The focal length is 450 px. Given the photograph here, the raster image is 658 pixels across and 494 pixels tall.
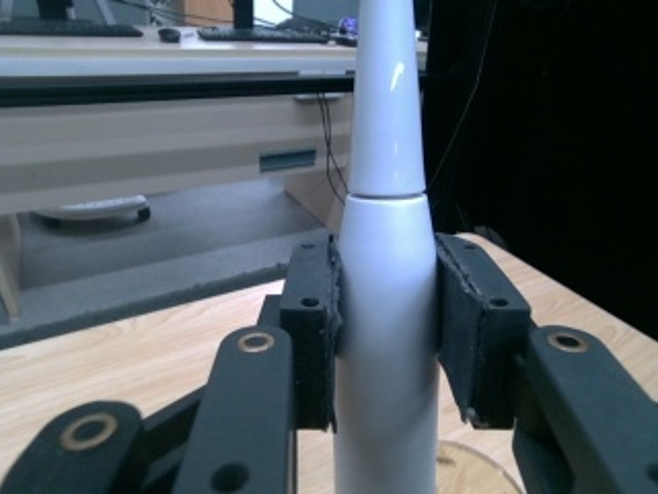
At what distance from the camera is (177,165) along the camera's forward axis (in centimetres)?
133.7

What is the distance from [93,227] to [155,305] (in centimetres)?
58.0

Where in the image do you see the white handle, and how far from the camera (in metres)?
[385,309], 0.093 metres

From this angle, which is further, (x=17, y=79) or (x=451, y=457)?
(x=17, y=79)

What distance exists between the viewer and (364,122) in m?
0.09

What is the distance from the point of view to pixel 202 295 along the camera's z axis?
1422 millimetres

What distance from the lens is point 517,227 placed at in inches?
49.28

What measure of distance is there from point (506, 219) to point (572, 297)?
78.6cm

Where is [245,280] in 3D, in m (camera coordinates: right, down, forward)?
(-0.277, 0.113, 1.499)

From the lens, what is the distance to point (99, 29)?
1.30 m

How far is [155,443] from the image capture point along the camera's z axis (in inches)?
2.55

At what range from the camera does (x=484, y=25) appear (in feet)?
3.91

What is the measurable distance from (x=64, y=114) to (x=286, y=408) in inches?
51.60

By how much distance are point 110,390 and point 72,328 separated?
40.47 inches

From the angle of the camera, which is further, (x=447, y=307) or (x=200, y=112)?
(x=200, y=112)

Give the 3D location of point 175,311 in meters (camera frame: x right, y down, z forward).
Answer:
(-0.160, 0.068, 0.469)

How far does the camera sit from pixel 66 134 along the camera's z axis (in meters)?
1.16
